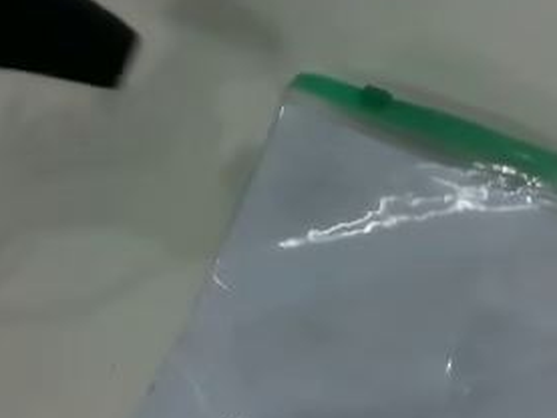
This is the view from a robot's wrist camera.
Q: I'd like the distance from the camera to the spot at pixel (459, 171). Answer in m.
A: I'd say 0.461 m.
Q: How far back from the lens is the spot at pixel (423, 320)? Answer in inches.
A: I'd estimate 17.3 in.
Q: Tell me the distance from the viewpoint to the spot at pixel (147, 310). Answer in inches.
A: Maybe 19.9 in.
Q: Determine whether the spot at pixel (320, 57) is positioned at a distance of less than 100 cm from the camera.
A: yes
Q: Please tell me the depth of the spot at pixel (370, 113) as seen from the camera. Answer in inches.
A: 19.4 in from the camera.
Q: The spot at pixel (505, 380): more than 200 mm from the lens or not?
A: yes
